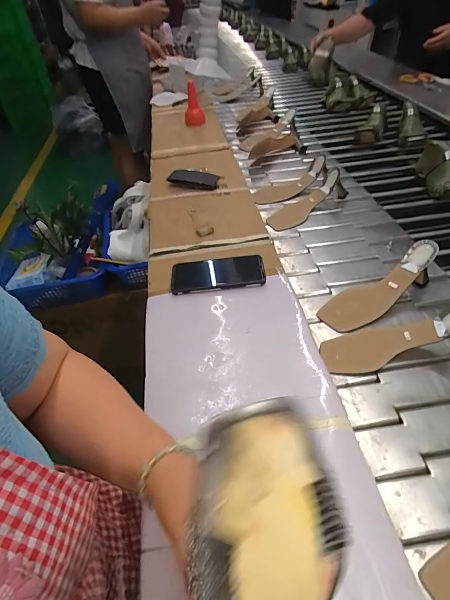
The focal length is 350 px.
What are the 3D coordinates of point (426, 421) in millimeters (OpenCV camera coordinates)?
(265, 160, 457)

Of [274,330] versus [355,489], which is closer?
[355,489]

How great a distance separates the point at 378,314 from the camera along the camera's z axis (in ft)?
1.868

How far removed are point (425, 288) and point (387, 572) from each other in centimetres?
46.5

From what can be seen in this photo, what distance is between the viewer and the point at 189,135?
1158 millimetres

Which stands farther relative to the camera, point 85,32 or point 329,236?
point 85,32

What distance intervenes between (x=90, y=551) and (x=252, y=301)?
0.407 m

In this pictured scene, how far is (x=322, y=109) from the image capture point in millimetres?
1371

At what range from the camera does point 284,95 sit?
5.949 ft

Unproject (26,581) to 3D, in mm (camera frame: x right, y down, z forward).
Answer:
(-106, 151, 186)

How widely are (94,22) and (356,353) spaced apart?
1.533m

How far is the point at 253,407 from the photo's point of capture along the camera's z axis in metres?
0.205

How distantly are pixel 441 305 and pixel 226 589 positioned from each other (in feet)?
1.919

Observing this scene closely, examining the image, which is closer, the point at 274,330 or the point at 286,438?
the point at 286,438

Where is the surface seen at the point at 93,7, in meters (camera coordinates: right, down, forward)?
(-0.480, -1.069, 1.273)

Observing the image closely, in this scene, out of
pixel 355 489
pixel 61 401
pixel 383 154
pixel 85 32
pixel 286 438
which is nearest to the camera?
pixel 286 438

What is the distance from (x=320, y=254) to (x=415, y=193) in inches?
14.56

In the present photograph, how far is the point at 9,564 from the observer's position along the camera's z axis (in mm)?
181

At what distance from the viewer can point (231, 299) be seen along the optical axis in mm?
586

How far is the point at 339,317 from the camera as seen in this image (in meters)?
0.585

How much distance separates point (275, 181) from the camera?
96.4cm

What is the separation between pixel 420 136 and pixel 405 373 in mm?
849

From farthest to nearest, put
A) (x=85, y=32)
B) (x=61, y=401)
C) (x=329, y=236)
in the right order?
(x=85, y=32) > (x=329, y=236) > (x=61, y=401)
